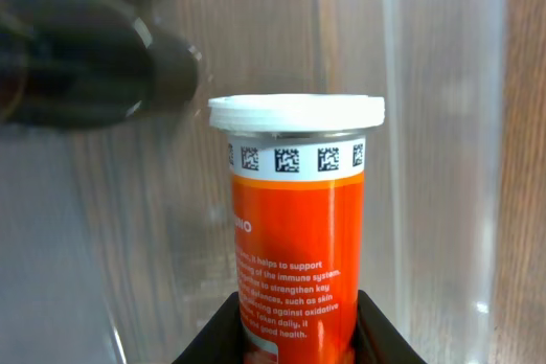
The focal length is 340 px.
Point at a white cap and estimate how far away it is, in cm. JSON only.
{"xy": [274, 113], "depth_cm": 6.0}
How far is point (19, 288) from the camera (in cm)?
16.0
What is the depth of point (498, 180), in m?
0.158
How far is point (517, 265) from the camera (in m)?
0.170
